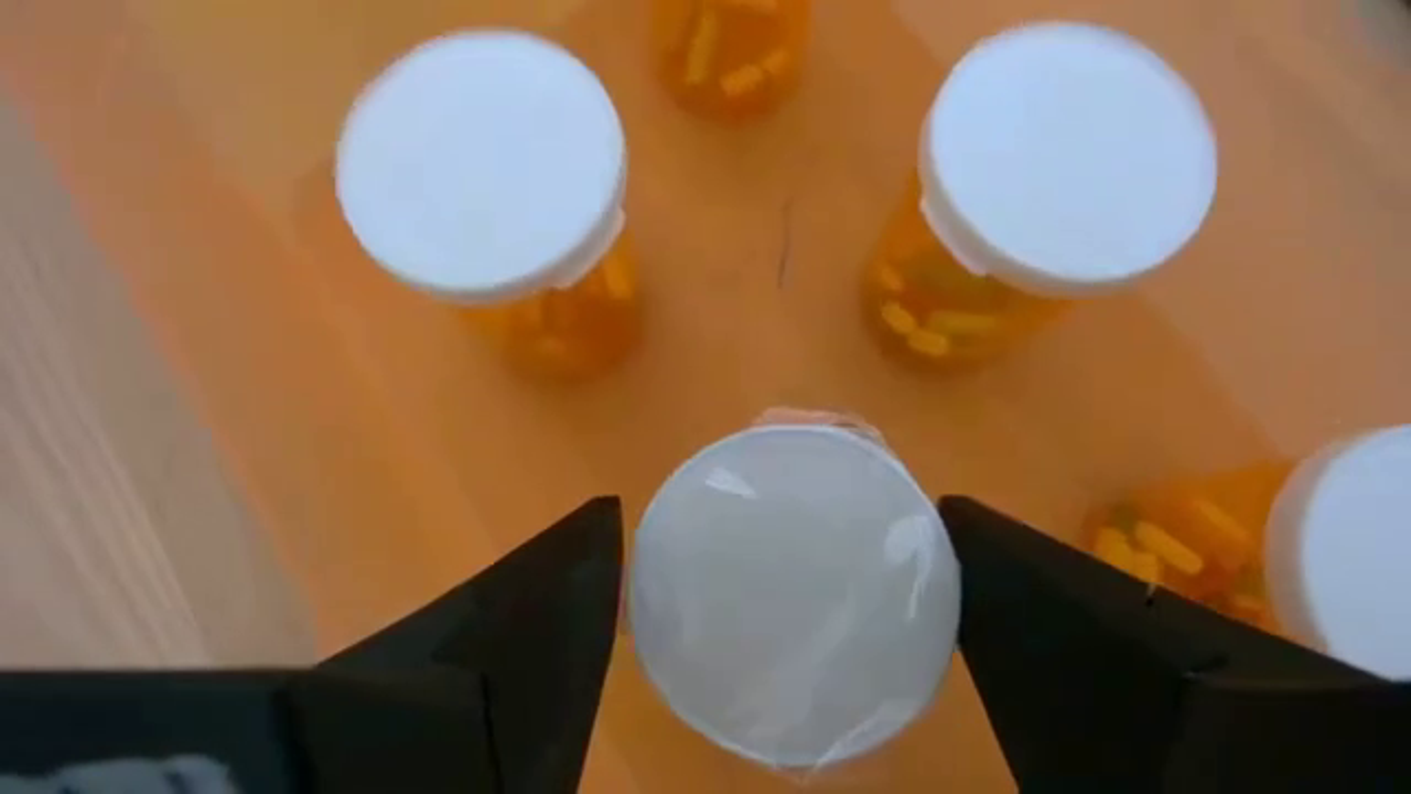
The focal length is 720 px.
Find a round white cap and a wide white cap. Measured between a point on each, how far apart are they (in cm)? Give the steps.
Round white cap: pixel (796, 570), depth: about 9.2 cm
Wide white cap: pixel (481, 146), depth: about 11.0 cm
Gap in the image plane: about 7.7 cm
Depth gap = 11.0 - 9.2 = 1.8 cm
Total distance = sqrt(gap in the image plane^2 + depth gap^2) = sqrt(7.7^2 + 1.8^2) = 7.9 cm
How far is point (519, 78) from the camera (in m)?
0.11
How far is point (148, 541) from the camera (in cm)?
16.3
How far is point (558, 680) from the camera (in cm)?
7.6
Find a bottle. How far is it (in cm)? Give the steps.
Position in the image: (733, 43)
Opposite edges: (658, 59), (803, 59)
Size in pixels = 803 - 658 = 145 px
Actual size: about 3.7 cm
Depth = focal length * actual size / size in pixels = 720 * 3.7 / 145 = 18.4 cm
